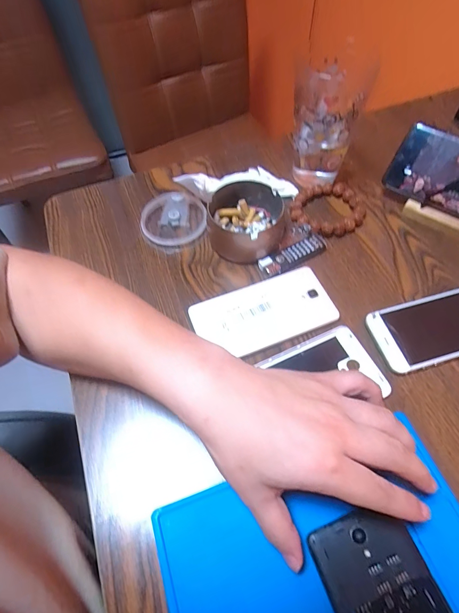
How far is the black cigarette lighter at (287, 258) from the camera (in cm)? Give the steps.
Opposite edges: (261, 272), (324, 240)
True span ≈ 8.0 cm
Apparent span = √((324 - 261)² + (272 - 240)²) = 71 px
Focal length ≈ 350 px
Distance = focal length × true span / apparent span = 350 × 8.0 / 71 = 39.4 cm
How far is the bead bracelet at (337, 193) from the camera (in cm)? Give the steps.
Opposite edges: (289, 210), (366, 210)
True span ≈ 9.4 cm
Apparent span = 366 - 289 = 77 px
Distance = focal length × true span / apparent span = 350 × 9.4 / 77 = 42.7 cm
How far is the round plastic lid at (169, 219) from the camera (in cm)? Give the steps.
Opposite edges: (140, 219), (206, 219)
True span ≈ 8.1 cm
Apparent span = 206 - 140 = 66 px
Distance = focal length × true span / apparent span = 350 × 8.1 / 66 = 43.0 cm
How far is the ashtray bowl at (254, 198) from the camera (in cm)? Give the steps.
Opposite edges: (246, 180), (246, 264)
True span ≈ 9.7 cm
Apparent span = 264 - 180 = 84 px
Distance = focal length × true span / apparent span = 350 × 9.7 / 84 = 40.4 cm
